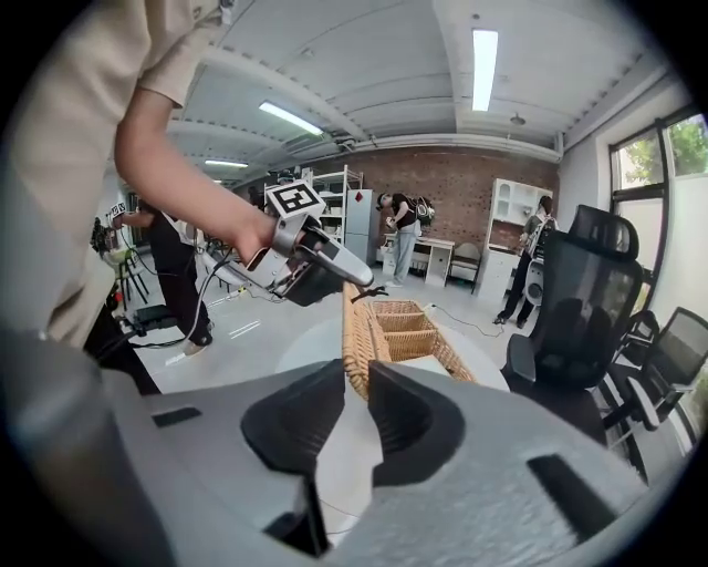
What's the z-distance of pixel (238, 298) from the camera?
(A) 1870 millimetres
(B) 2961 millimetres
(A) 1870 millimetres
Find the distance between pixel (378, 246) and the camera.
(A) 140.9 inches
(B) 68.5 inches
(A) 140.9 inches
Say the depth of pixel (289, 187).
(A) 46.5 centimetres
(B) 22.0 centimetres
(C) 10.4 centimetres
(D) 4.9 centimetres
(B) 22.0 centimetres
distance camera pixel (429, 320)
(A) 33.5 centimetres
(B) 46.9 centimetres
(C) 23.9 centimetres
(A) 33.5 centimetres
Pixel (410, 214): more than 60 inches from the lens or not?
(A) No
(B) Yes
(B) Yes
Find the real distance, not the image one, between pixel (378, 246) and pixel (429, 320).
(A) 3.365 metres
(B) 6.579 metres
(A) 3.365 metres
